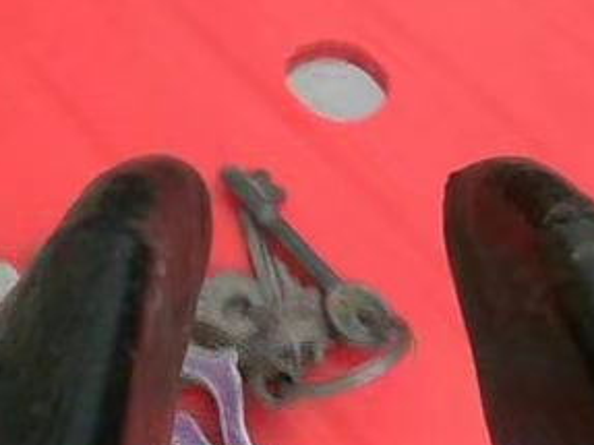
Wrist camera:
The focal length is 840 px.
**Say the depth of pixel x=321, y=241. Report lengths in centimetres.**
23.2

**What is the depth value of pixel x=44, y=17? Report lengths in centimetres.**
27.1

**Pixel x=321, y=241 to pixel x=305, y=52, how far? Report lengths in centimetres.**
6.8

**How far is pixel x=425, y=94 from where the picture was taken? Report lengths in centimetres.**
25.7

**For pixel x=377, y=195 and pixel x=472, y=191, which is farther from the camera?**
pixel x=377, y=195

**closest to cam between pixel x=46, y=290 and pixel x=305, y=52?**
pixel x=46, y=290

